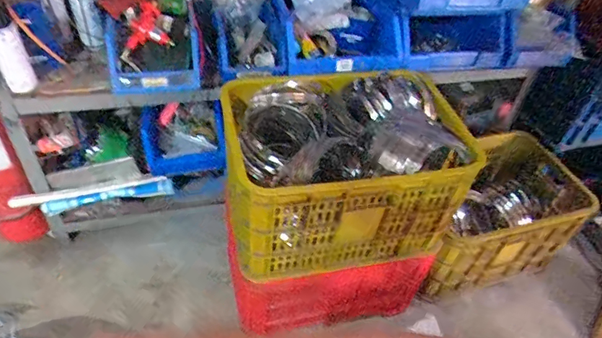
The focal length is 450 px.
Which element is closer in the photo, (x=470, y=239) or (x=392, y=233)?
(x=392, y=233)

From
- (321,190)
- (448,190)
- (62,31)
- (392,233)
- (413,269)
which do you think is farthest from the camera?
(413,269)

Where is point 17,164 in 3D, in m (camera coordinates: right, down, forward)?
(-0.765, -0.012, 1.223)

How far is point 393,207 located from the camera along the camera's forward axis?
3.169 feet

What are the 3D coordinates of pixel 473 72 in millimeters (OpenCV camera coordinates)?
(507, -284, 1323)

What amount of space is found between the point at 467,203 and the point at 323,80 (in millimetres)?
607

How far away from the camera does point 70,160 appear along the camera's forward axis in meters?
1.258

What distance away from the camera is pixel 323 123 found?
104.3 cm

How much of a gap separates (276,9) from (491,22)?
556 mm

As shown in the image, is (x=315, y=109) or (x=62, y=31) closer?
(x=315, y=109)

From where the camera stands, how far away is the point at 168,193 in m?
1.330

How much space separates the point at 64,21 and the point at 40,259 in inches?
30.58

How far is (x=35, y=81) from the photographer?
1058 millimetres

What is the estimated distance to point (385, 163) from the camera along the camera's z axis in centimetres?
99.2

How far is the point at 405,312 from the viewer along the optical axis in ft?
4.626

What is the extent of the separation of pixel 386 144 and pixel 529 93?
2.610 feet

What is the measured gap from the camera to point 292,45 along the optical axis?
43.80 inches

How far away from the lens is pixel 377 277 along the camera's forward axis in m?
1.307

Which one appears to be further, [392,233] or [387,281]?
[387,281]

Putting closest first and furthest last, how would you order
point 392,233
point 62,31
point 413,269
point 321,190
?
point 321,190 < point 392,233 < point 62,31 < point 413,269

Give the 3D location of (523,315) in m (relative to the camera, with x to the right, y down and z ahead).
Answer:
(0.680, 0.449, 1.377)

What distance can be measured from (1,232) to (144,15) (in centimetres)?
90.0

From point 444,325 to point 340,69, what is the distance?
864 millimetres
